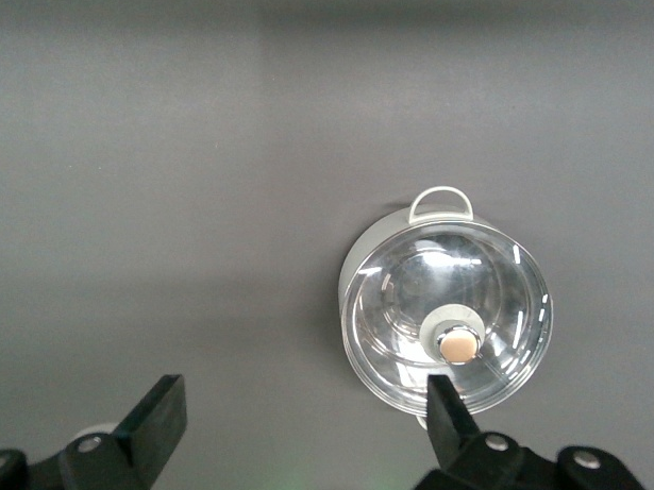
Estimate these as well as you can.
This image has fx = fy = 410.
closer to viewer the point at 548,247 vs the point at 175,409: the point at 175,409
distance from camera to the point at 188,78: 545 mm
the point at 272,406 depth: 640 mm
more remote of the point at 212,398 and the point at 232,39: the point at 212,398
